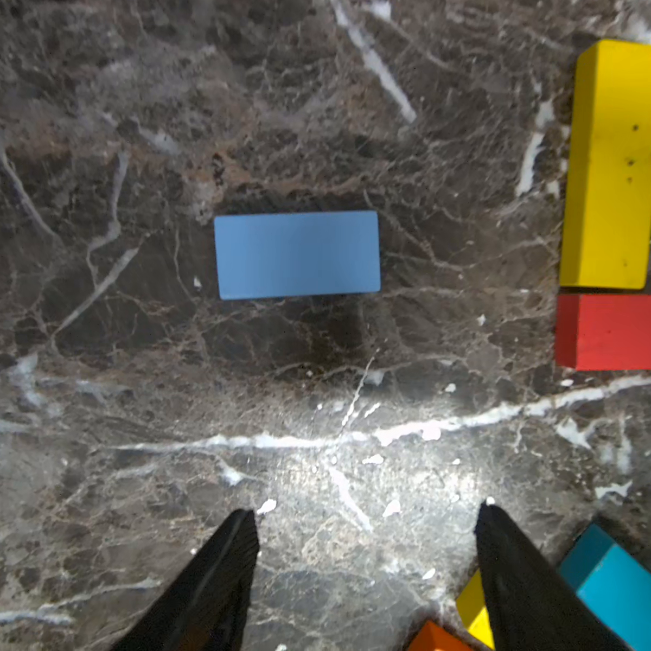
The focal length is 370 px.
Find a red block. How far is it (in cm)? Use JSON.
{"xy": [614, 331], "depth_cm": 14.9}
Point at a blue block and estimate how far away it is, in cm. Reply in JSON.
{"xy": [302, 254], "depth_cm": 13.6}
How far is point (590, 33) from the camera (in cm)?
15.5
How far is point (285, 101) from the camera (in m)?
0.145
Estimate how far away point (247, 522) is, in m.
0.089
